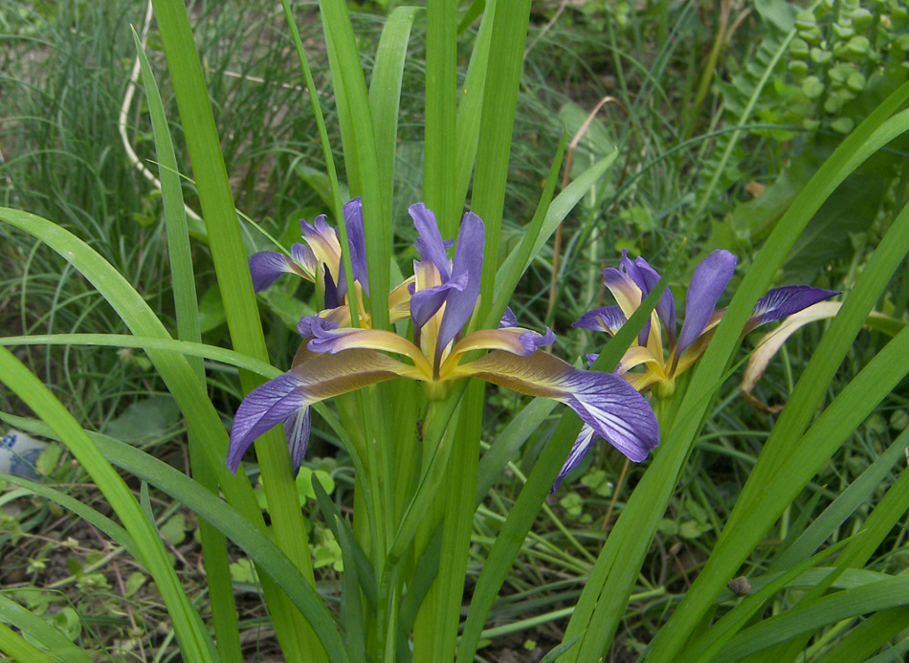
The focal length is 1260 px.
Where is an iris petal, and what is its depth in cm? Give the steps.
Location: (578, 394)
Edges: (480, 358), (658, 432)
Apparent size = sqrt((658 - 480)^2 + (432 - 358)^2) = 193 px
Actual size ≈ 3.7 cm
Distance from the camera = focal length * actual size / apparent size = 1260 * 3.7 / 193 = 24.2 cm
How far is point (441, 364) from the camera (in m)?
0.252
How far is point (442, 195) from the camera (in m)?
0.272
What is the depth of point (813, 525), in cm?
28.5
